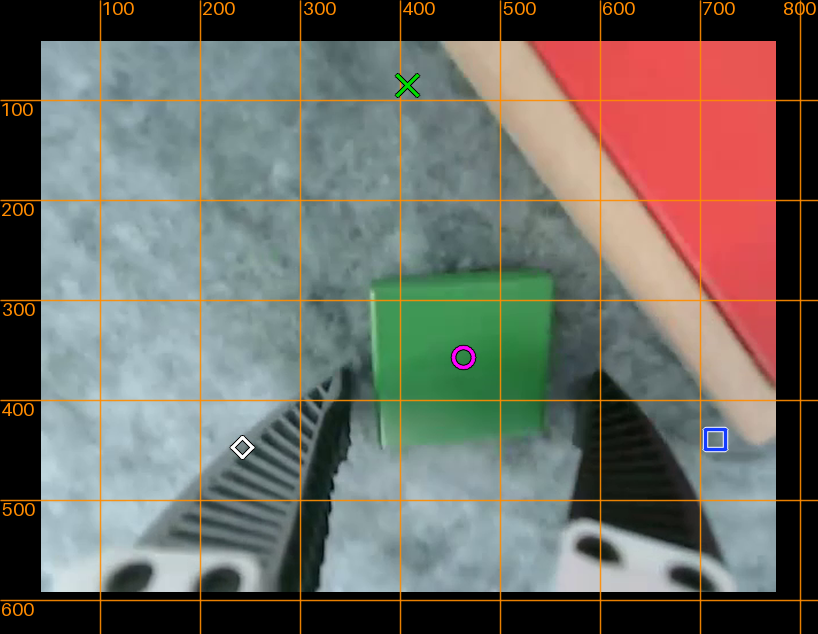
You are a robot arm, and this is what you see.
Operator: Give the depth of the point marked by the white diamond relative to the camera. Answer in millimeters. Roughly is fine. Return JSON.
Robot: {"result_mm": 94}
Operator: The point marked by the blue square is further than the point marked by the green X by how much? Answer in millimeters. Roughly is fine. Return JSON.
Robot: {"result_mm": 23}
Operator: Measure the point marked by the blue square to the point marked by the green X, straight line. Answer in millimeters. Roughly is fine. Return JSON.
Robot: {"result_mm": 103}
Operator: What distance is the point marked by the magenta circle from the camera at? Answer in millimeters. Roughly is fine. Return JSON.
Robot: {"result_mm": 100}
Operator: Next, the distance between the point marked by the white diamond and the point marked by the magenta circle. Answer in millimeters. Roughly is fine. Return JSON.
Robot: {"result_mm": 44}
